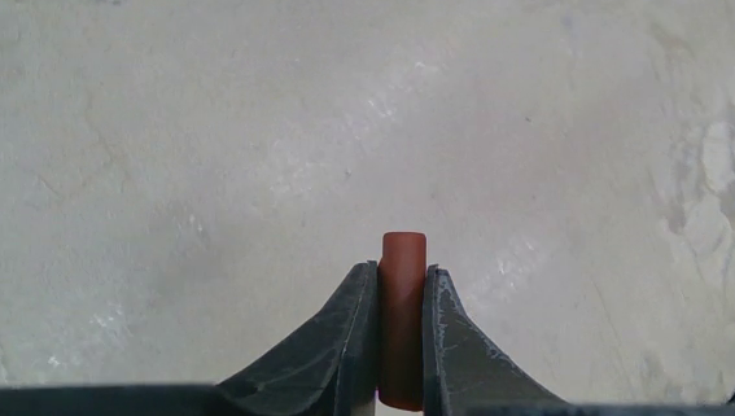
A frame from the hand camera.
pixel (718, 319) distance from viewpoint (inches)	12
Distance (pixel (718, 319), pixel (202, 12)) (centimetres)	33
